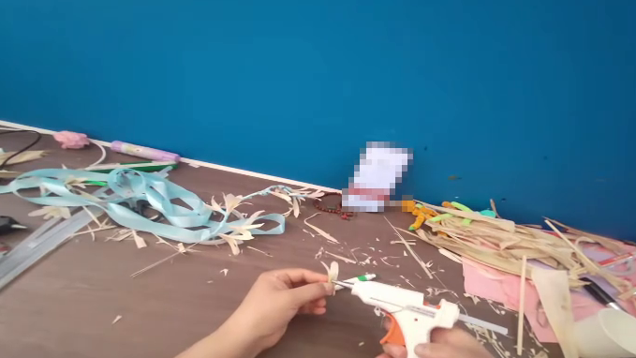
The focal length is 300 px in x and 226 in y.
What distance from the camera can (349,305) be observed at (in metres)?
0.374

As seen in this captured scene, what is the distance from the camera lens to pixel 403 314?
0.268 meters

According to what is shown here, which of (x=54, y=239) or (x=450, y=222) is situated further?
(x=450, y=222)

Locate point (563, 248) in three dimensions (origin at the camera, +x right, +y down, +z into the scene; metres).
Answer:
(0.420, 0.159, 0.490)

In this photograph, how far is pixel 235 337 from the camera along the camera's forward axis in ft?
0.797

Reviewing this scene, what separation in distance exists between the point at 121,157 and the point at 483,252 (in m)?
0.629

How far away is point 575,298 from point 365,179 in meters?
0.407

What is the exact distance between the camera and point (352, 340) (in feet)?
1.064

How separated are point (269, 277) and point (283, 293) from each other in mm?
34

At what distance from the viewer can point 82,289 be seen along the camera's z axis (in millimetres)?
324

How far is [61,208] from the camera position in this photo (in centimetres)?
40.5

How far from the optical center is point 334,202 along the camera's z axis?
53.4 centimetres

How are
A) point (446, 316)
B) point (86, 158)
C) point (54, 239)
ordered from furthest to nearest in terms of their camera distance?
point (86, 158)
point (54, 239)
point (446, 316)

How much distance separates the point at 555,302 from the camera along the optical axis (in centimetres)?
39.5

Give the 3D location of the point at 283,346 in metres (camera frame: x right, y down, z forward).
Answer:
(-0.039, 0.251, 0.317)

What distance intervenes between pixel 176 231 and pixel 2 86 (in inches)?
42.51

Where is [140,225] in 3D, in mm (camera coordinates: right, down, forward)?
(-236, 83, 405)

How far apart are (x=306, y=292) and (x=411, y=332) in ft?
0.359

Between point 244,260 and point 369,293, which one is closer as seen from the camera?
point 369,293

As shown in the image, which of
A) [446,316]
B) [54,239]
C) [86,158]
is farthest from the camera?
[86,158]

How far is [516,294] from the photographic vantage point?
41.3cm

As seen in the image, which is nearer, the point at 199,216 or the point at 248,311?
the point at 248,311

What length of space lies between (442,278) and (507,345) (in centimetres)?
12.7
